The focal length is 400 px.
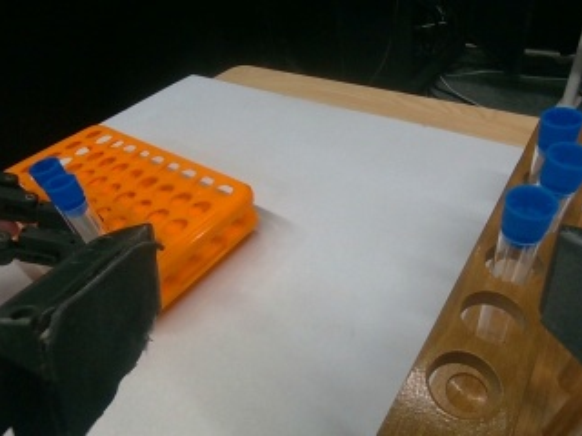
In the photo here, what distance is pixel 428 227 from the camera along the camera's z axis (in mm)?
300

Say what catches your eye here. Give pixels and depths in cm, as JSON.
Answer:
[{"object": "wooden rack", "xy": [486, 362], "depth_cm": 13.1}]

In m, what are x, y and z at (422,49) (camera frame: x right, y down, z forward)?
(0.562, -0.716, 1.649)

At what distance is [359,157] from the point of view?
1.268 feet

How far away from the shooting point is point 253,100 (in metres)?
0.526

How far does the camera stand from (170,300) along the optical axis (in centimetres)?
27.2

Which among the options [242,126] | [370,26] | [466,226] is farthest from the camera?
[370,26]

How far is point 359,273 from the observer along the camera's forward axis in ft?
0.917

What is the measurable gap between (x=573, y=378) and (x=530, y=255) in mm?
84

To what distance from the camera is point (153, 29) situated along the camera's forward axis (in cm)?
125.4

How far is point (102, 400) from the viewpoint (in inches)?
2.68

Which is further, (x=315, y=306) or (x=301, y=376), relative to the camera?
(x=315, y=306)

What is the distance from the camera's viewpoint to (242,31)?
1570 millimetres

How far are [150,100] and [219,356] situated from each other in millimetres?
452

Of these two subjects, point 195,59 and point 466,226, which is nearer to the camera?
point 466,226

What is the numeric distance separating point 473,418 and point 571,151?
105 millimetres

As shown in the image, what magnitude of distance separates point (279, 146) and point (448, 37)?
5.588ft

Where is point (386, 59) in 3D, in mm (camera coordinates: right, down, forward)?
(367, -610, 1494)
